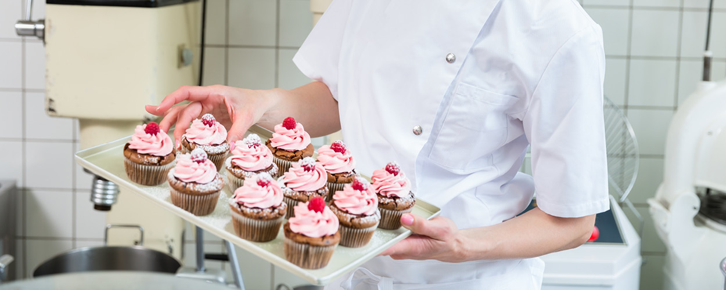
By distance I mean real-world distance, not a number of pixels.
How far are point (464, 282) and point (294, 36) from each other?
1.31 m

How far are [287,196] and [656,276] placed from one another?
183 centimetres

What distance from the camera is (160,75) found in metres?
1.59

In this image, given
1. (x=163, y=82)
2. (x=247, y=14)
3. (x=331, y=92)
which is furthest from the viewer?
(x=247, y=14)

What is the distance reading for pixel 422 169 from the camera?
1.09 meters

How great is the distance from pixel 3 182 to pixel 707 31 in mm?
2641

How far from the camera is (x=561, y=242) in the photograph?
100 centimetres

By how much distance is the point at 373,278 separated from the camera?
1108 millimetres

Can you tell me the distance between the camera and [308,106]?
1.26 meters

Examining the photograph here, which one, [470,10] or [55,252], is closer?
[470,10]

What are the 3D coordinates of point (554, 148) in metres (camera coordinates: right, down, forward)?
(0.30, 0.01, 0.94)

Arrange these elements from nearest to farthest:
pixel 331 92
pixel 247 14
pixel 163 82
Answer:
1. pixel 331 92
2. pixel 163 82
3. pixel 247 14

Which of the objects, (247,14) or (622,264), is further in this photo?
(247,14)

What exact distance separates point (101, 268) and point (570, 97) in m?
1.61

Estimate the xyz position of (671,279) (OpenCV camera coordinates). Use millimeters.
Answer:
(980, 427, 1893)

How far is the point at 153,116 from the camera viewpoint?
1.58m

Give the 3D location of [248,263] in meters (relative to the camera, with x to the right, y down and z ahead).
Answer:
(-0.45, 0.46, 2.34)

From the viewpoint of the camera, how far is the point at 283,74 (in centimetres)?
218

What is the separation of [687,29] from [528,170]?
759 millimetres

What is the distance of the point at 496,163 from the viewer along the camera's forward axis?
107 centimetres

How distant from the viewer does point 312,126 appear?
1283 millimetres

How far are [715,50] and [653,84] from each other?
9.8 inches

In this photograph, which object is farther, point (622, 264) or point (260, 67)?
point (260, 67)
